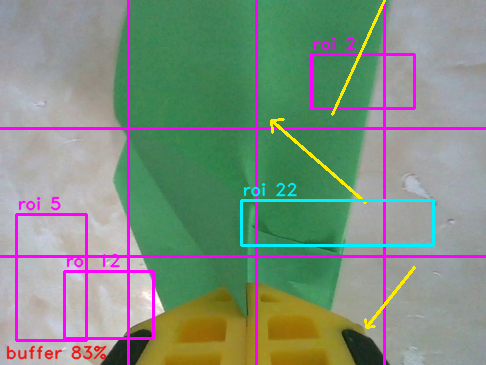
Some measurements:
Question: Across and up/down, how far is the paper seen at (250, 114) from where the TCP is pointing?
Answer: To line the gripper up with the paper seen at (250, 114), it should move 0.003 metres to the right and 0.046 metres up.

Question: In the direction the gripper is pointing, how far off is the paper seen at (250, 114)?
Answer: The along-axis distance from the fingertips to the paper seen at (250, 114) works out to 0.050 metres.

